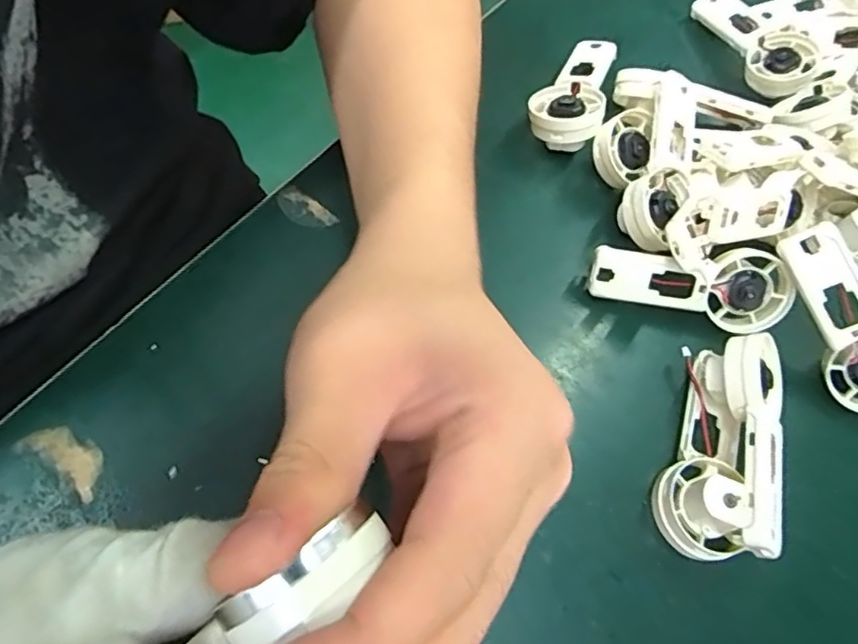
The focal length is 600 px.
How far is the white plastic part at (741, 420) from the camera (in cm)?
25.6
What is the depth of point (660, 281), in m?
0.282
